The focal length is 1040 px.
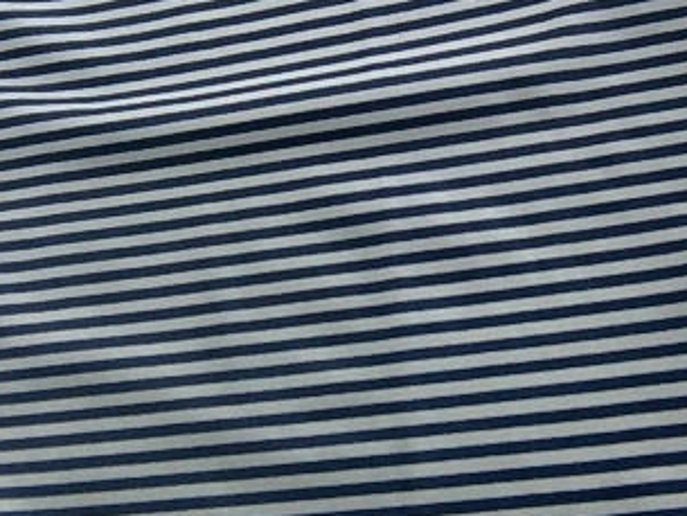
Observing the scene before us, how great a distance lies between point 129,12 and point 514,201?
0.131 m

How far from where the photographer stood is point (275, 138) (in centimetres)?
29.2

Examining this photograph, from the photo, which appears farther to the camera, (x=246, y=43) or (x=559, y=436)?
(x=246, y=43)

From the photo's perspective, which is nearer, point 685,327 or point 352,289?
point 685,327

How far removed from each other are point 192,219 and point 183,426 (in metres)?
0.056

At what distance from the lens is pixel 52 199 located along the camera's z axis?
12.12 inches

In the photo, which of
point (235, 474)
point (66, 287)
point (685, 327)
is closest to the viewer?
point (685, 327)

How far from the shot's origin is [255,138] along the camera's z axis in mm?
293

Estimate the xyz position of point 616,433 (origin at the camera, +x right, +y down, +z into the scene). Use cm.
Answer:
(6.6, 4.2, 25.4)

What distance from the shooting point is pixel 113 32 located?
0.313 metres

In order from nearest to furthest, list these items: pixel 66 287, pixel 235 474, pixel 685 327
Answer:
1. pixel 685 327
2. pixel 235 474
3. pixel 66 287

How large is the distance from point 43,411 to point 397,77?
133mm

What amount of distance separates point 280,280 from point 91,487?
73 mm

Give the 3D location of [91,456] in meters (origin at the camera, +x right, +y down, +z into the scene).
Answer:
(-0.067, 0.052, 0.288)

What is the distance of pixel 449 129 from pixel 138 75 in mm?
95

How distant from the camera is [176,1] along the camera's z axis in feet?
1.017

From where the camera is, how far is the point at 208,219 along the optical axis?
294 millimetres

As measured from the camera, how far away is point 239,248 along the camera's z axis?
0.951 feet

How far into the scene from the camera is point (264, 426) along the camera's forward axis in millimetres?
277

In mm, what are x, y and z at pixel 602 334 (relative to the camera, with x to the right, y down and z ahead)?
(65, 19, 260)

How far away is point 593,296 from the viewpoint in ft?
0.861

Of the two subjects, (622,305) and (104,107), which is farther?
(104,107)

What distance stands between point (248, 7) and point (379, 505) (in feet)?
0.477
